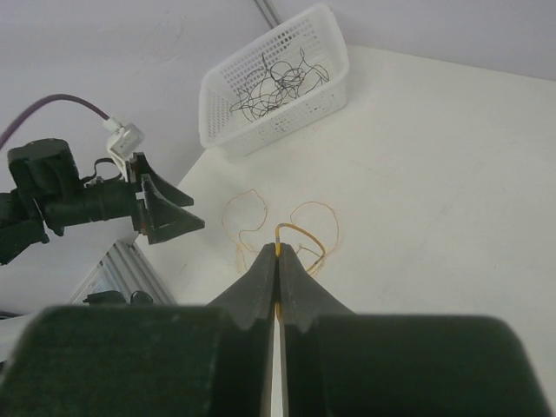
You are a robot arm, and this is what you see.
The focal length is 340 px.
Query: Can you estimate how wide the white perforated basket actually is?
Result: Roughly 36.0 cm.
